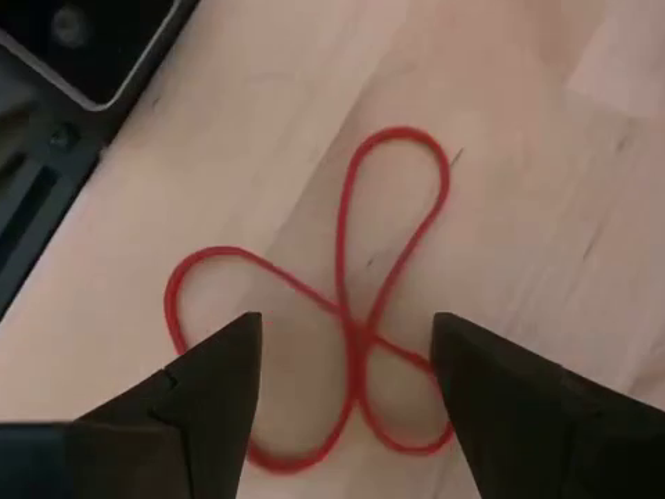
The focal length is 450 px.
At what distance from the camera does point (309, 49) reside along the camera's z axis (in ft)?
0.440

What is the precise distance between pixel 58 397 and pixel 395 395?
92mm

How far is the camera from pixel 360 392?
0.116 m

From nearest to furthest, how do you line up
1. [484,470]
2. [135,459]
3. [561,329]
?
1. [135,459]
2. [484,470]
3. [561,329]

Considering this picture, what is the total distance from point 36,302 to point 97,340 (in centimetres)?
2.3

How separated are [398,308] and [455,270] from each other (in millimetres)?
18

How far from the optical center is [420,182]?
12.5 cm

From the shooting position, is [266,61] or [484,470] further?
[266,61]

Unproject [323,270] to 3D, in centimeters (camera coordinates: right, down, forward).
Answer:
(-0.3, 0.6, 12.2)

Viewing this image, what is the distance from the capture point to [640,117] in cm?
12.3

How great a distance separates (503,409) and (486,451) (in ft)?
0.037

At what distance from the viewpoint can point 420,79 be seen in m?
0.130

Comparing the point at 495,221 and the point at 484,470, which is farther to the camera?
the point at 495,221

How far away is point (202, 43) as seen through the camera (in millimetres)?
137

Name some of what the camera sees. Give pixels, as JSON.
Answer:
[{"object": "twisted red rubber band", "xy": [344, 295]}]

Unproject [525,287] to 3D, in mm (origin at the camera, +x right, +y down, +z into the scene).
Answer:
(50, 10, 118)

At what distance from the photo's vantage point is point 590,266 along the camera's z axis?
0.385ft

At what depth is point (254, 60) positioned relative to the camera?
5.31 inches
